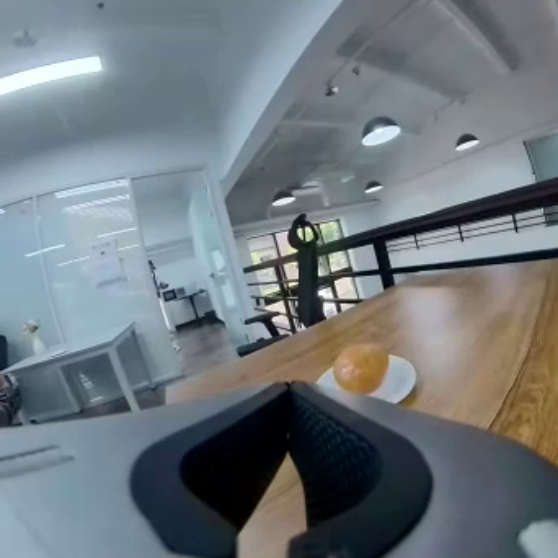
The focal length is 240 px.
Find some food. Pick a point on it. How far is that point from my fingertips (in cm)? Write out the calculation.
Where the fingertips would meet: at (274, 377), depth ≈ 10.7 cm
Food: at (361, 366), depth ≈ 31.6 cm
Ahead = object depth - fingertip depth = 31.6 - 10.7 = 20.9 cm
Right of the fingertips ≈ 10.6 cm
Down from the fingertips ≈ 9.1 cm
Total distance = √(ahead² + right² + down²) = √(20.9² + 10.6² + 9.1²) = 25.1 cm
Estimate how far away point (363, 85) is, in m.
3.595
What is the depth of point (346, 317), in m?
0.701
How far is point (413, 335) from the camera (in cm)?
45.6
